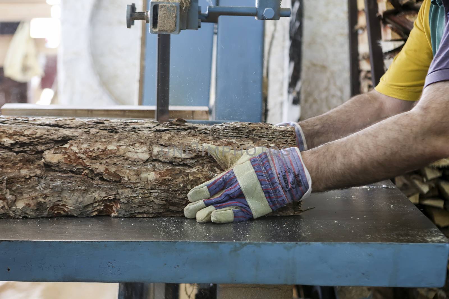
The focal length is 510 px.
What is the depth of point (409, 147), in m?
0.80
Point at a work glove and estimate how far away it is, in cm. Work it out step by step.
Position in the image: (250, 186)
Edges: (184, 209), (305, 167)
Apparent size = √((305 - 184)² + (209 - 167)²) = 128 px
Real size ≈ 21.0 cm
Depth = focal length · real size / apparent size = 510 · 21.0 / 128 = 83.7 cm
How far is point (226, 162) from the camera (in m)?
0.88
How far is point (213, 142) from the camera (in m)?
0.91
